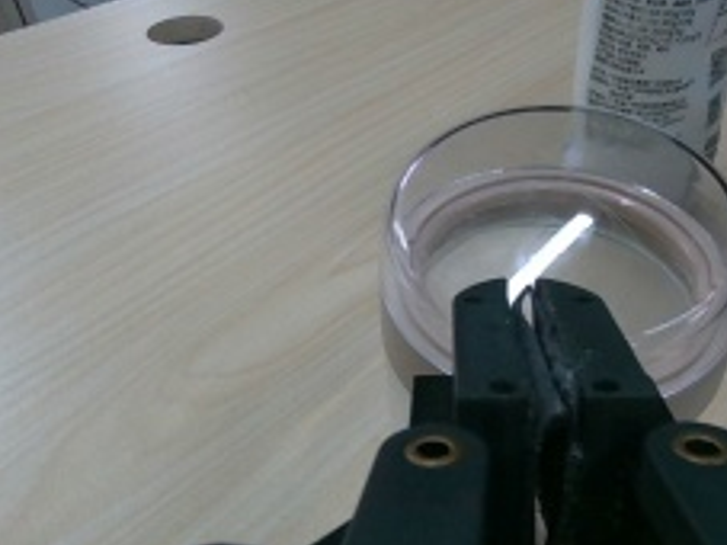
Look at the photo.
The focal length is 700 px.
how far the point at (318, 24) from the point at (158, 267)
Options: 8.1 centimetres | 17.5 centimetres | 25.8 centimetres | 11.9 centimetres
25.8 centimetres

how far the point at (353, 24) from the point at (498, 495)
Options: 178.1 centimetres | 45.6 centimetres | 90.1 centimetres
45.6 centimetres

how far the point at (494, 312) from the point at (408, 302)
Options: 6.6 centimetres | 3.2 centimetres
3.2 centimetres

